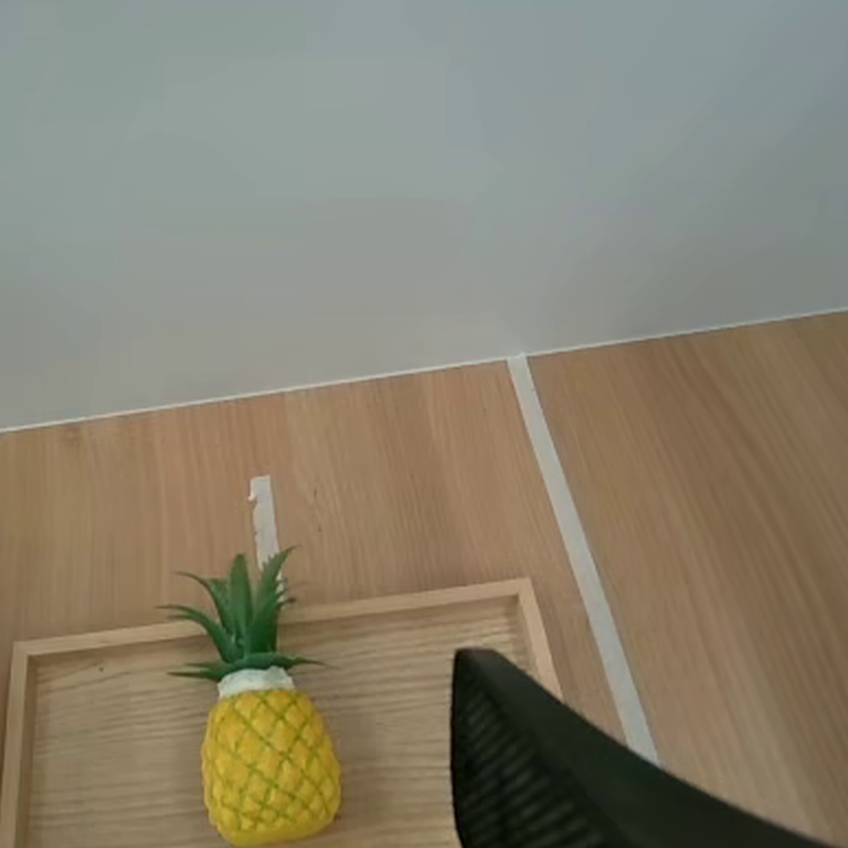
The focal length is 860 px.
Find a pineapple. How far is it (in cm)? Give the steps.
Position in the image: (269, 752)
Opposite edges: (224, 580), (284, 839)
Span in the image = sqrt((284 - 224)^2 + (839 - 580)^2) = 266 px
Real span: about 11.6 cm
Depth = focal length * real span / span in the image = 860 * 11.6 / 266 = 37.5 cm
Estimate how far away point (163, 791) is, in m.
0.395
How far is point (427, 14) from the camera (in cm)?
31.3
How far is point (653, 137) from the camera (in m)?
0.379
